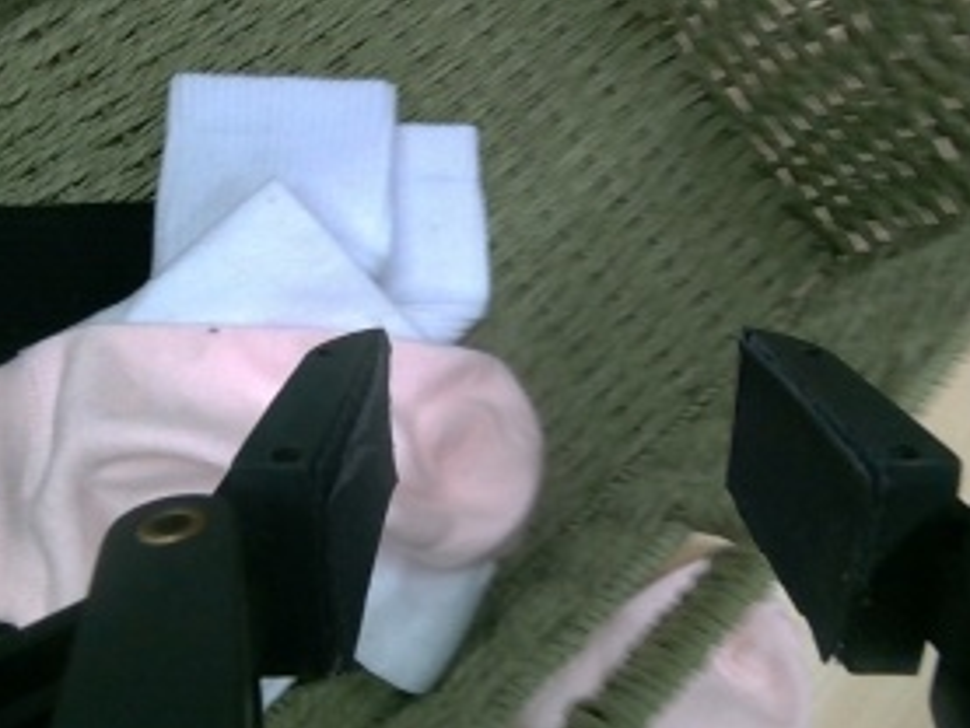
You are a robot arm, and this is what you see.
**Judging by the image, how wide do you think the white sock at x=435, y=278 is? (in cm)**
3.1 cm

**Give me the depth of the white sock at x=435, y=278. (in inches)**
9.8 in

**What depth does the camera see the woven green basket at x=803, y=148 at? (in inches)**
10.9 in

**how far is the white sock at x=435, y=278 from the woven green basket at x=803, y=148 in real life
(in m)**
0.145 m

